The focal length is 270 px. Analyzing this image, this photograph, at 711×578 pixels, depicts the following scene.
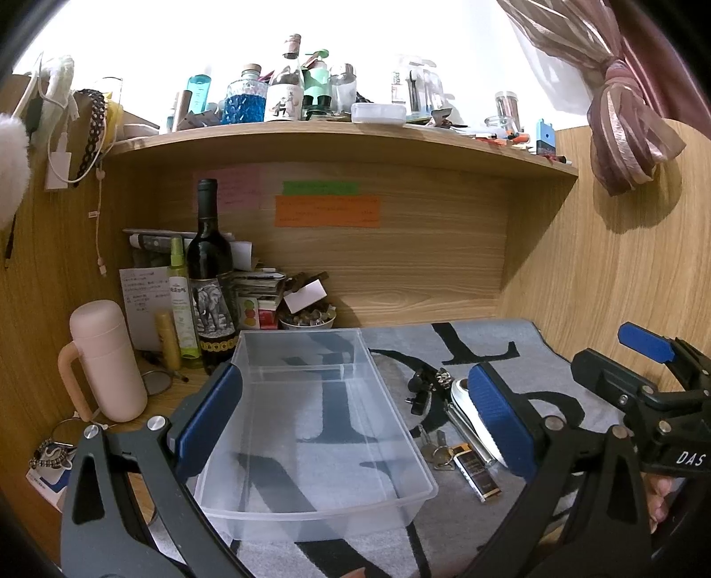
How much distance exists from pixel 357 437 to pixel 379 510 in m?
0.142

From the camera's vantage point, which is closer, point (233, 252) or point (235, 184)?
point (233, 252)

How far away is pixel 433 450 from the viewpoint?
9.83 inches

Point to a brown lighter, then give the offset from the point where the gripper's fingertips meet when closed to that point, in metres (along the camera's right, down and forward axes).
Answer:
[478,474], offset (0.119, 0.146, 0.070)

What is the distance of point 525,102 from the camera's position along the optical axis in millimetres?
456

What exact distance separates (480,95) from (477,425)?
68.8 cm

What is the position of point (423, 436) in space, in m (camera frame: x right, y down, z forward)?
(0.076, 0.170, 0.274)

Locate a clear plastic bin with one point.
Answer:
(311, 427)

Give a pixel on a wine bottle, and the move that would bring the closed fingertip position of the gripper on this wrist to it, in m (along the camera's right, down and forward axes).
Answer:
[211,276], offset (-0.195, -0.051, 0.201)

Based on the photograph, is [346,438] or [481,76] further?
[481,76]

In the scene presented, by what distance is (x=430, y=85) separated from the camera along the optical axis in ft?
1.406

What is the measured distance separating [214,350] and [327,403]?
0.594ft

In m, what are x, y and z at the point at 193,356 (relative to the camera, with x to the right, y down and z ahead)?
(-0.265, 0.112, 0.378)

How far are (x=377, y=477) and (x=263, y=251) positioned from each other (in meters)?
0.446

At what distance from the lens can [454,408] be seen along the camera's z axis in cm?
30.1

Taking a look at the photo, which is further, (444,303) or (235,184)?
(444,303)

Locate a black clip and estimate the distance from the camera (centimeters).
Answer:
[422, 391], 35.0 centimeters

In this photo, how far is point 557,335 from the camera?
42.3 centimetres

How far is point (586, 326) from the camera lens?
1.149 feet

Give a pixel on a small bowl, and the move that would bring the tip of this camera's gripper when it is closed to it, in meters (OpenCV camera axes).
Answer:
(307,318), offset (-0.086, 0.019, 0.344)

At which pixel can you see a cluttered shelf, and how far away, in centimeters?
[338, 134], 28.7 centimeters

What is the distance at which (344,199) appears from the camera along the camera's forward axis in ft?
1.694

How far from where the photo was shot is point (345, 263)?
1.814 ft
